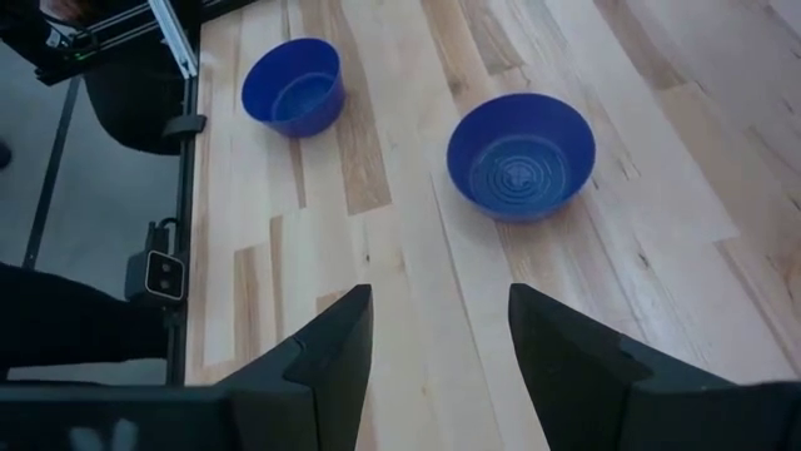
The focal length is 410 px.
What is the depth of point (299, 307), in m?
0.375
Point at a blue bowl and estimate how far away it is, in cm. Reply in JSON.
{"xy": [521, 148], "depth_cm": 37.8}
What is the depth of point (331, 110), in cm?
44.3
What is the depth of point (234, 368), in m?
0.366
